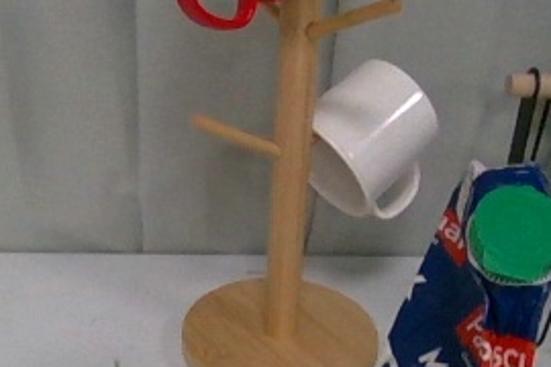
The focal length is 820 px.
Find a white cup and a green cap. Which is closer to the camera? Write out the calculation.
White cup: at (374, 123), depth ≈ 45.7 cm
Green cap: at (519, 225), depth ≈ 26.0 cm
Comparison: 26.0 < 45.7
Closer: green cap
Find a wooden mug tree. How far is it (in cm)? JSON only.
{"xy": [274, 341], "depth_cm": 51.5}
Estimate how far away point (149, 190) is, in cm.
57.5
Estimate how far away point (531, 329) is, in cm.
25.2
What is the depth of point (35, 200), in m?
0.585
